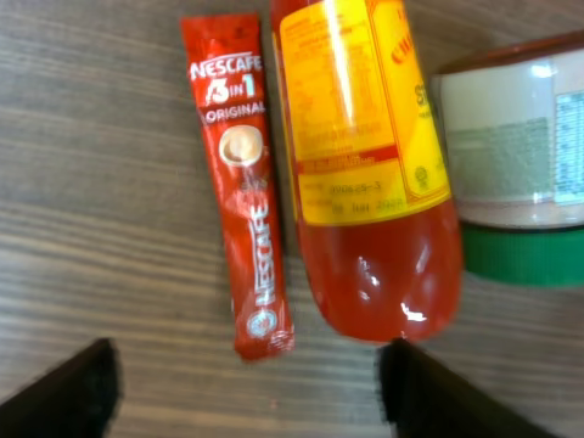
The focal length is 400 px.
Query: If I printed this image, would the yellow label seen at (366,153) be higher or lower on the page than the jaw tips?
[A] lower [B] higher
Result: B
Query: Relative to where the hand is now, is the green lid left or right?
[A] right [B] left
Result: A
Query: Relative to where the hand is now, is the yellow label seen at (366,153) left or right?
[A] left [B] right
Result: B
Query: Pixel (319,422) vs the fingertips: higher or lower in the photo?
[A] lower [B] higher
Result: A
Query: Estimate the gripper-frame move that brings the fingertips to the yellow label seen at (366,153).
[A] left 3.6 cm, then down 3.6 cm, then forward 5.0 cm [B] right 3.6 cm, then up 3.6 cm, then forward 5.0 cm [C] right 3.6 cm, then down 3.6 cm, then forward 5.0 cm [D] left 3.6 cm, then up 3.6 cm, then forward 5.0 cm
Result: B
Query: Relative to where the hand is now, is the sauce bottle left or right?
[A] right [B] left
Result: A
